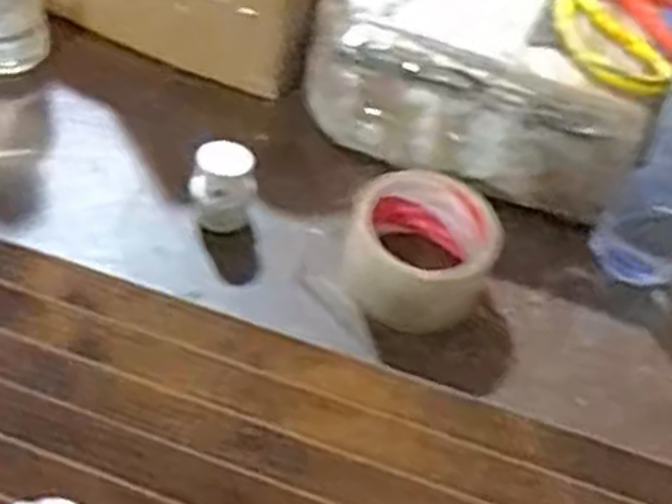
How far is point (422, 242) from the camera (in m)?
0.579
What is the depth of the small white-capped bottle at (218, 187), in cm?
63.3
